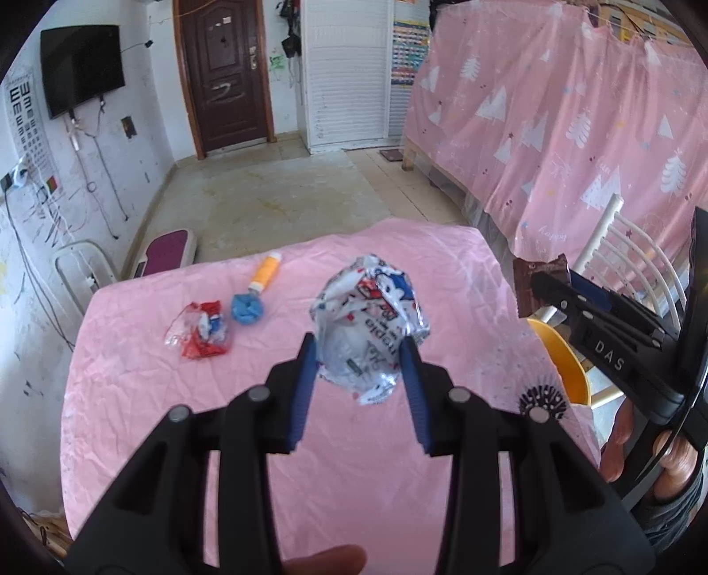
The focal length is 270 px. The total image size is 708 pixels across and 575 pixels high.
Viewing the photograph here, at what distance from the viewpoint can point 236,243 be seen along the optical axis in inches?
59.62

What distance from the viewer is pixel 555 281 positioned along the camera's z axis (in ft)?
0.53

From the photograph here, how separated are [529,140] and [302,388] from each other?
4.739 feet

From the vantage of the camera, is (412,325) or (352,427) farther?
(352,427)

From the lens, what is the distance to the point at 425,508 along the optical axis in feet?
0.49

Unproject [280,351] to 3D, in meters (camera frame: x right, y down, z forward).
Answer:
(-0.075, 0.069, 0.250)

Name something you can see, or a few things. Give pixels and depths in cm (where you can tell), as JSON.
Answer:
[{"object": "pink tablecloth", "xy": [132, 398]}, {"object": "crumpled white plastic wrapper", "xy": [369, 327], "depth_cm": 11.4}]

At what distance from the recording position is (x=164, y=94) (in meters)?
1.73

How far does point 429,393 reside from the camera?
78mm

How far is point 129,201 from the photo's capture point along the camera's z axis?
4.556 ft

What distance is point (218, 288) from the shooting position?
297 mm

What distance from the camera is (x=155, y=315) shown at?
0.870 feet

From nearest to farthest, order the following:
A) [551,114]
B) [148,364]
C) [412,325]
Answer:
[412,325] → [148,364] → [551,114]

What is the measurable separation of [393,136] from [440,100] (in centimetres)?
107.5

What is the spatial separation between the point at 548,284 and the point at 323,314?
0.16 meters

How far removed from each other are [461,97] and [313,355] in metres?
1.77

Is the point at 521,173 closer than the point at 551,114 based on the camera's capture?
No

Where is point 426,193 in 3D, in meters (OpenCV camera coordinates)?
(0.501, -0.623, 1.878)
